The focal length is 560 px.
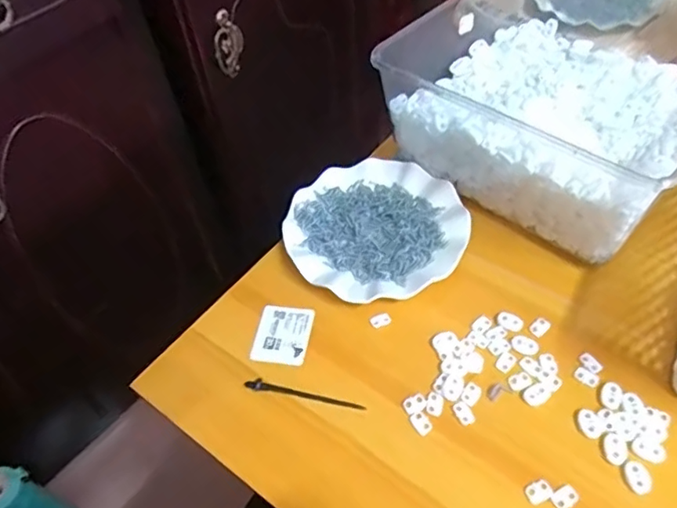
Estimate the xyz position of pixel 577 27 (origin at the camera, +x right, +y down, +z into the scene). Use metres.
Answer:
(0.333, -0.317, 0.787)

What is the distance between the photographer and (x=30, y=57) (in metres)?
0.583

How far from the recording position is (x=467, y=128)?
533 mm

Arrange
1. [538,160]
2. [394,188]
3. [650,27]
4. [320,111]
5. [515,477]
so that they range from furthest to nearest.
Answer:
[320,111], [650,27], [394,188], [538,160], [515,477]

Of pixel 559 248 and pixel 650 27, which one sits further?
pixel 650 27

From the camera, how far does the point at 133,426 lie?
39.81 inches

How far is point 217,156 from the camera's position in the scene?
88.8 cm

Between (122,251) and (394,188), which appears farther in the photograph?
(122,251)

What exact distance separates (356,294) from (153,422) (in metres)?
0.672

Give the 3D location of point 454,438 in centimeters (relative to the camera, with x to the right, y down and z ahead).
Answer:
(9.2, 14.7, 45.0)

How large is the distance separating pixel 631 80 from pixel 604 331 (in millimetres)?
292

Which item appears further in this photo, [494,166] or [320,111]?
[320,111]

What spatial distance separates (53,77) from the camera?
0.618m

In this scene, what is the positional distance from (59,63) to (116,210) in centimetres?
23.2

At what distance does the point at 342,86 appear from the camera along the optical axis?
3.235ft

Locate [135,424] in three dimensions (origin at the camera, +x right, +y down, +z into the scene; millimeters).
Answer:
(-364, 306, 1012)

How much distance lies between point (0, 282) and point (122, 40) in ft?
1.084

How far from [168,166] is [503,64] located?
0.488 meters

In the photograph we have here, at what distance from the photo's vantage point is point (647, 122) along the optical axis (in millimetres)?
570

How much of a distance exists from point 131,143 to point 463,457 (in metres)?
0.590

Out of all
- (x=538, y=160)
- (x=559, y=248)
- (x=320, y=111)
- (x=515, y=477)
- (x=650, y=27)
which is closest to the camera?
(x=515, y=477)

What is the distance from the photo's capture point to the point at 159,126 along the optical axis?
2.582 feet

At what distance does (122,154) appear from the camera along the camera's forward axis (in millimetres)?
766
